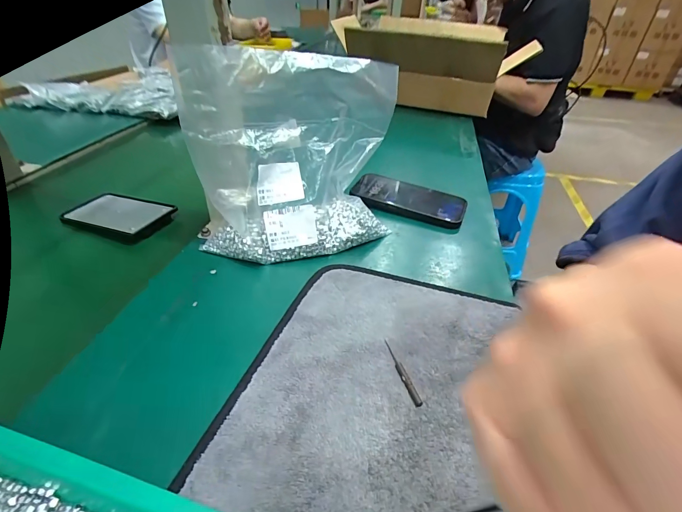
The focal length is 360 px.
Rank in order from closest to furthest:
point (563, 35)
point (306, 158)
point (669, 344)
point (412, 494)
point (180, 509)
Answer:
point (669, 344), point (180, 509), point (412, 494), point (306, 158), point (563, 35)

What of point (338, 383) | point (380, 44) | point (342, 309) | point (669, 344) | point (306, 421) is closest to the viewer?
point (669, 344)

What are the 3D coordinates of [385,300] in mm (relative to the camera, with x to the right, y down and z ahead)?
(42, 41, 334)

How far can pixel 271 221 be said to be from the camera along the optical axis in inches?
14.05

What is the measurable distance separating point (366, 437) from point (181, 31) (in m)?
0.341

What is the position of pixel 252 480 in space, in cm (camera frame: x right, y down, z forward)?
(-5.2, 13.2, 20.9)

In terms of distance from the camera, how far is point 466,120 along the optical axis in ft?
2.636

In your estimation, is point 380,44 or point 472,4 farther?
point 472,4

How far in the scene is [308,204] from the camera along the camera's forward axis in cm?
36.1

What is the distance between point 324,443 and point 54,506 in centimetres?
14.9

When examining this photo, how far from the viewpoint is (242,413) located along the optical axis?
241 millimetres

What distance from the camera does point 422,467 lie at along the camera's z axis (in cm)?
22.2

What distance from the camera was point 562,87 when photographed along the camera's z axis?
3.462 feet

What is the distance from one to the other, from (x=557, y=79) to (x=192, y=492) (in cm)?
123.4

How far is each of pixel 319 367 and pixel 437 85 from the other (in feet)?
2.320

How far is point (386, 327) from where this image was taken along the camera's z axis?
12.10 inches

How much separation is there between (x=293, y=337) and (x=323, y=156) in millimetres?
184

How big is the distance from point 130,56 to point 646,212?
1.561m

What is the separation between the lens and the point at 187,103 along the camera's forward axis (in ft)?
1.061

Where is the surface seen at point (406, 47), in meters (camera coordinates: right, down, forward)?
(0.140, -0.444, 0.759)

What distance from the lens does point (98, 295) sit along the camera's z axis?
2.118 feet

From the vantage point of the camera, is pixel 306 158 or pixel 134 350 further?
pixel 306 158

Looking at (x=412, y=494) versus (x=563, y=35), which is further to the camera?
(x=563, y=35)
